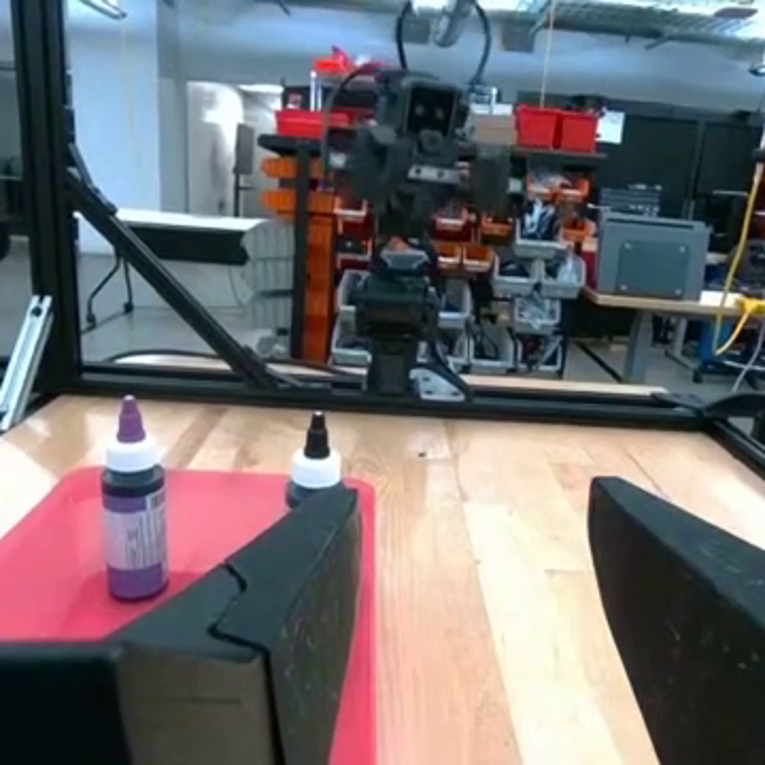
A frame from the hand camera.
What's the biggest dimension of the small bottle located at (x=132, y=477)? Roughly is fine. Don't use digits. Twelve centimetres.
